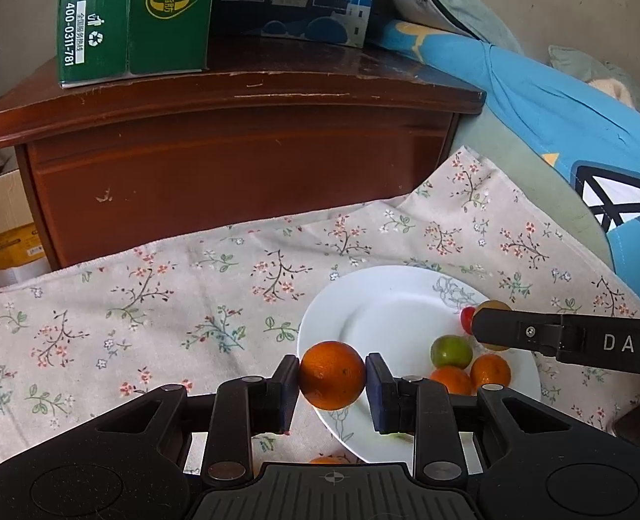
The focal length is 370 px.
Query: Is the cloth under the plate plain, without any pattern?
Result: No, the cloth has a floral pattern.
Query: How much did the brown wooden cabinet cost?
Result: Can't tell from the photo.
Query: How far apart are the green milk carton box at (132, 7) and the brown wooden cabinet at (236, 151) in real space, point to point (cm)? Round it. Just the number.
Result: 16
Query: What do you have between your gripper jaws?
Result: I have a round orange fruit between my jaws.
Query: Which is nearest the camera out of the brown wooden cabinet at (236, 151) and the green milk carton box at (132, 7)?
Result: green milk carton box
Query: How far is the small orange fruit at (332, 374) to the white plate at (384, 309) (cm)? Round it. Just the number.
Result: 18
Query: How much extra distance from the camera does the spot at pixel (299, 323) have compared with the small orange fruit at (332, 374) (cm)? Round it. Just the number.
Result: 15
